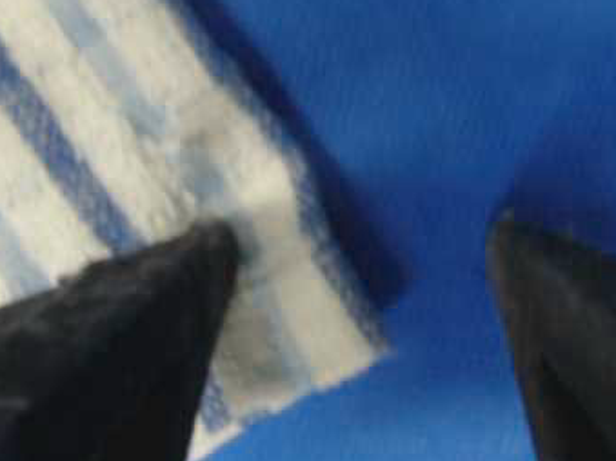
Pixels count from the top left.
A straight line from the surface at (440, 367) to the surface at (438, 69) would be 0.044 m long.
The actual distance between the surface at (516, 166) and the surface at (462, 449) is close to 0.044 m.
The estimated distance from the surface at (313, 271) to the surface at (284, 13) is 0.037 m.
The estimated depth of the surface at (516, 166) from the camera is 0.167 m.
In this image, the depth of the surface at (440, 367) is roughly 0.175 m.
